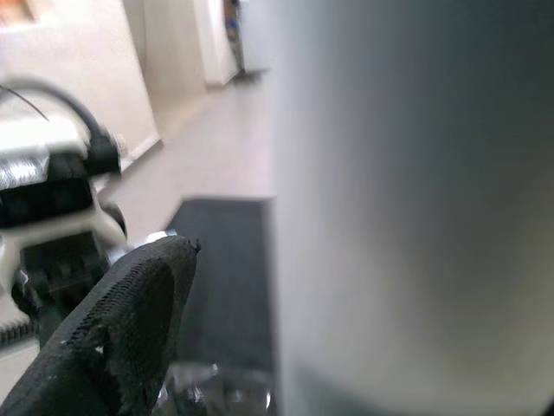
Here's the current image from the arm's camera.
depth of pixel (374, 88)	0.075 m
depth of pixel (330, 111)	0.082 m
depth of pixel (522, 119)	0.065 m
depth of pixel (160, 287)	0.076 m
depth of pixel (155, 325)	0.073 m
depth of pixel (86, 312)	0.063 m
